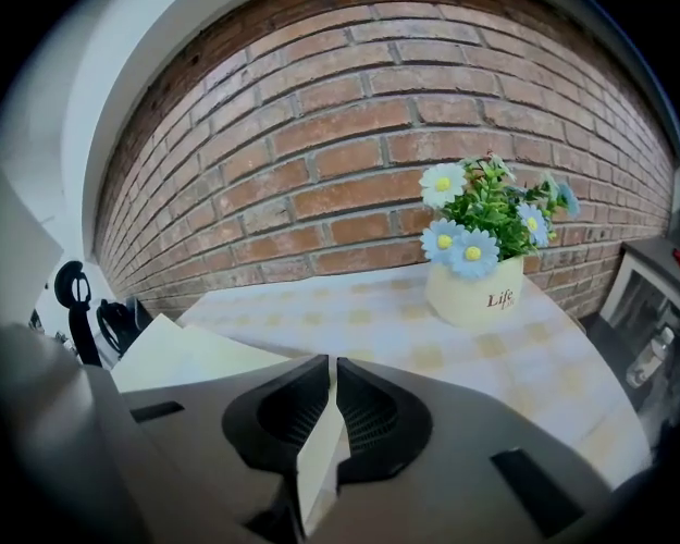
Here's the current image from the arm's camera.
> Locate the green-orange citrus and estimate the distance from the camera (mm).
not in frame
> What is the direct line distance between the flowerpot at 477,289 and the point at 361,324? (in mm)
145
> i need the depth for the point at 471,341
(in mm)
144
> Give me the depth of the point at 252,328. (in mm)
259
